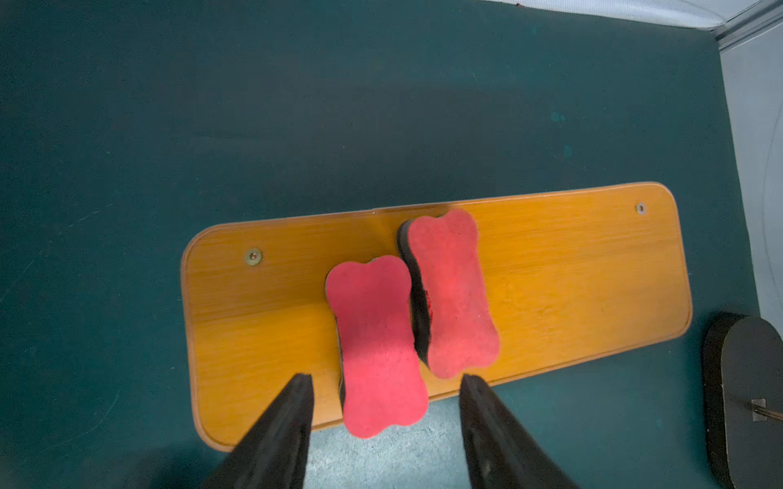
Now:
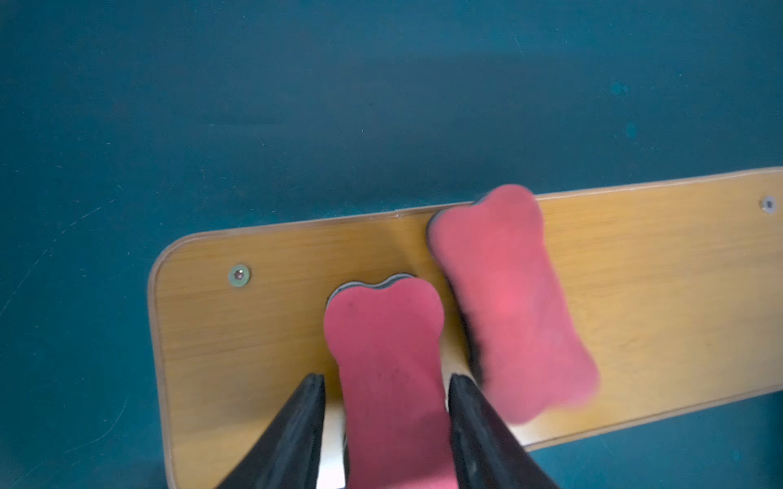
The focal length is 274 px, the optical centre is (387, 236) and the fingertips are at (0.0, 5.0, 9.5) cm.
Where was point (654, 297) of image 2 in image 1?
[563, 275]
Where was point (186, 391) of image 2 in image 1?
[211, 347]
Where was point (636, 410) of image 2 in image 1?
[553, 359]
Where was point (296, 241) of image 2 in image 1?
[298, 231]
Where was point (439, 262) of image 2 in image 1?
[404, 255]
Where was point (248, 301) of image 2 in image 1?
[260, 276]
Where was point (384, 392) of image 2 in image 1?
[370, 337]
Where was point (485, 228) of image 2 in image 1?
[438, 235]
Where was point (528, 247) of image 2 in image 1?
[466, 250]
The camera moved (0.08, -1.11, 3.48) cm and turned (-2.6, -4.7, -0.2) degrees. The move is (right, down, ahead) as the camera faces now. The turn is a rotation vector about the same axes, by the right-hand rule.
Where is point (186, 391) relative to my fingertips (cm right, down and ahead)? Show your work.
Match in image 1: (211, 347)
Lens distortion: small
Corrected for the turn = (211, 347) rotated by (2.6, 4.7, 0.2) degrees = (243, 327)
Parallax in y = 327 − 391 = -64 px
Pixels from centre = 327 − 236 = 91 px
Depth = (focal length × move down − pixels from centre × move ahead) / parallax = (274 × (-1.11) − 91 × 3.48) / (-64) = (-304.14 − 316.68) / (-64) = -620.82 / (-64) = 9.7 cm
Right of the camera ≈ -7.1 cm
Down from the camera ≈ 5.1 cm
From the fingertips = (right, down, depth) − fingertips = (-7.1, 5.1, 9.7) − (0.0, 5.0, 9.5) = (-7.1, 0.1, 0.2) cm
Between the fingers? no
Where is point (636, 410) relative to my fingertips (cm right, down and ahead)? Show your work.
Match in image 1: (553, 359)
Lens distortion: small
Corrected for the turn = (553, 359) rotated by (2.6, 4.7, 0.2) degrees = (581, 351)
Parallax in y = 351 − 410 = -59 px
Pixels from centre = 351 − 236 = 115 px
Depth = (focal length × move down − pixels from centre × move ahead) / parallax = (274 × (-1.11) − 115 × 3.48) / (-59) = (-304.14 − 400.2) / (-59) = -704.34 / (-59) = 11.9 cm
Right of the camera ≈ 10.9 cm
Down from the camera ≈ 7.1 cm
From the fingertips = (right, down, depth) − fingertips = (10.9, 7.1, 11.9) − (0.0, 5.0, 9.5) = (10.9, 2.1, 2.4) cm
Between the fingers? no
